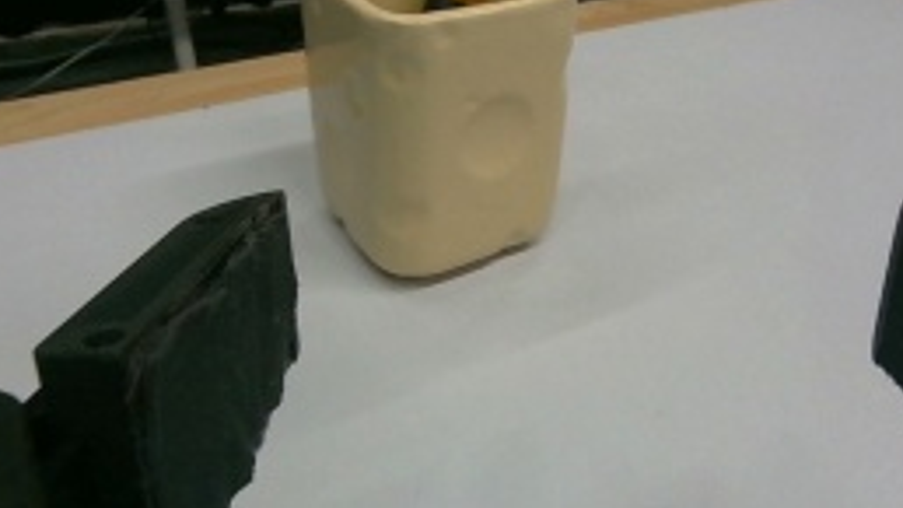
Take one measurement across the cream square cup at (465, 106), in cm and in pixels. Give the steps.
Actual size ≈ 9.8 cm
Edge pixels: (313, 106), (565, 106)
Size in pixels = 565 - 313 = 252 px
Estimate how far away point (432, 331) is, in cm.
28.4
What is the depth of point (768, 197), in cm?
37.6
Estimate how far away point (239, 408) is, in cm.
8.2
